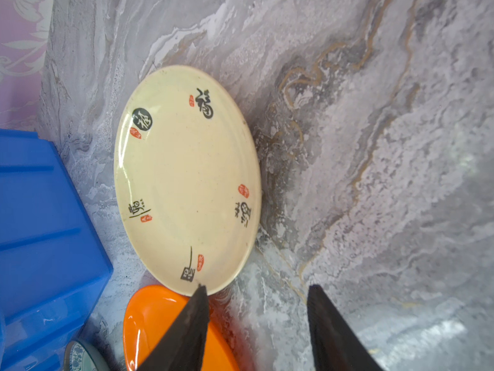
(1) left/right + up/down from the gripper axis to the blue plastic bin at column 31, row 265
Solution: Go 21.2cm left and 7.2cm down.
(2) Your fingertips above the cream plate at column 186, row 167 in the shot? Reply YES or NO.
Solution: NO.
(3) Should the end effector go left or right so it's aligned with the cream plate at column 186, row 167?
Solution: Easy: left.
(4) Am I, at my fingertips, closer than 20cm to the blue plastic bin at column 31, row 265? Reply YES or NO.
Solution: NO
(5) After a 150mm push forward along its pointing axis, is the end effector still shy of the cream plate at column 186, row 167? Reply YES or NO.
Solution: NO
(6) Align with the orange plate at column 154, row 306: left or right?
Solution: I'd say left.
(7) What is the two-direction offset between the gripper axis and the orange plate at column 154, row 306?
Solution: Move the gripper 9.0cm left and 9.3cm down.
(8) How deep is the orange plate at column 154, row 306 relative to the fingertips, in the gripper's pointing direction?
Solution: Still 5.8cm.
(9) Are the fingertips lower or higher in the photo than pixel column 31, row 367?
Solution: The fingertips are higher in the photo.
